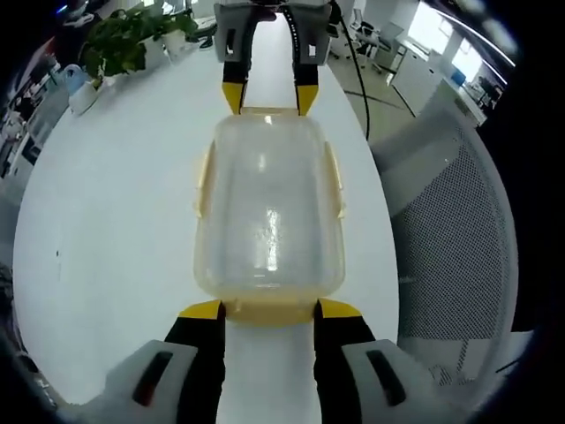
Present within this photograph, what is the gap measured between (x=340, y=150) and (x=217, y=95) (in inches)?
9.82

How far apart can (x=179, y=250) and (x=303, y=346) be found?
6.96 inches

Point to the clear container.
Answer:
(267, 212)

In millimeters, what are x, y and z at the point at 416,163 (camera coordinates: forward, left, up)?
(220, -208, 75)

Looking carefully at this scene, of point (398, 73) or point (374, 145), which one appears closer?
point (374, 145)

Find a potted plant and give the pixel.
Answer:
(132, 40)

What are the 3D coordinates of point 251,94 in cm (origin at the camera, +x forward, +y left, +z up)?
(30.0, 5.2, 22.2)

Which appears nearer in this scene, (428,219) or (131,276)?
(131,276)

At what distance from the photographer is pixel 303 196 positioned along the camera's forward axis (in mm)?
187

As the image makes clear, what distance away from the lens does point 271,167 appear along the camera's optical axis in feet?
0.629

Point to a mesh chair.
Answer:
(459, 203)

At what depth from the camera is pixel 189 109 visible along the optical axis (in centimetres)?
27.7

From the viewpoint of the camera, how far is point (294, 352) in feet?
0.534

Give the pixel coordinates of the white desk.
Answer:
(115, 230)

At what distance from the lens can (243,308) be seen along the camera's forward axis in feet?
0.354

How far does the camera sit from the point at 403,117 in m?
1.616

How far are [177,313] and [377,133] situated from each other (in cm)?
180.2

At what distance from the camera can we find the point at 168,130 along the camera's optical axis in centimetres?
25.7

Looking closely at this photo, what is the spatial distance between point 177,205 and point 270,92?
10.49 inches

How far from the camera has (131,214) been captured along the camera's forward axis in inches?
7.91

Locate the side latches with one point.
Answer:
(334,181)
